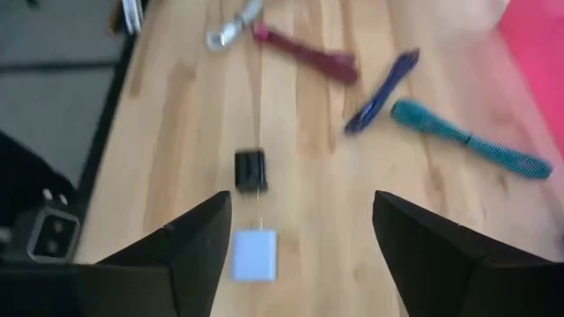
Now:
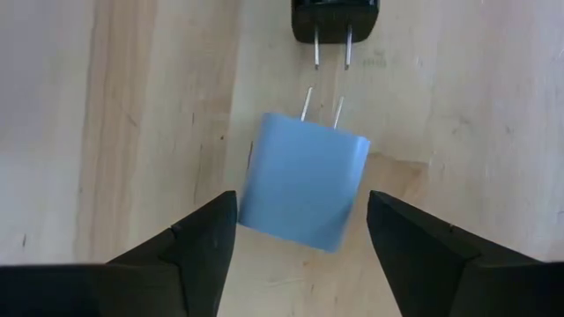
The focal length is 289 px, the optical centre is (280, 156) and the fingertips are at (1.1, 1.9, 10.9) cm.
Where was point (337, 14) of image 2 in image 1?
[251, 185]
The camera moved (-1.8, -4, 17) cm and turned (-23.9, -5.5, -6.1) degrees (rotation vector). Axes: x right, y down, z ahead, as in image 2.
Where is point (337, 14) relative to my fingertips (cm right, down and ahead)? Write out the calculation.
Match in image 1: (251, 185)
Lens distortion: small
Without the rotation = (251, 185) rotated by (23.9, 5.5, 6.1) degrees = (282, 60)
Parallax in x = 282 - 337 = -55 px
Pixels from centre = 282 - 280 = 2 px
Depth = (focal length * move right - pixels from centre * move ahead) / parallax = (289 * (-1.8) - 2 * 17) / (-55) = (-520.2 - 34) / (-55) = -554.2 / (-55) = 10.1 cm
Right of the camera = (x - centre x) * depth / focal length = (337 - 280) * 10.1 / 289 = 2.0 cm
Down from the camera = (y - centre y) * depth / focal length = (14 - 156) * 10.1 / 289 = -5.0 cm
From the fingertips = (right, down, depth) - fingertips = (2.0, -5.0, 10.1) - (1.1, 1.9, 10.9) = (0.9, -6.9, -0.8) cm
Between the fingers? no
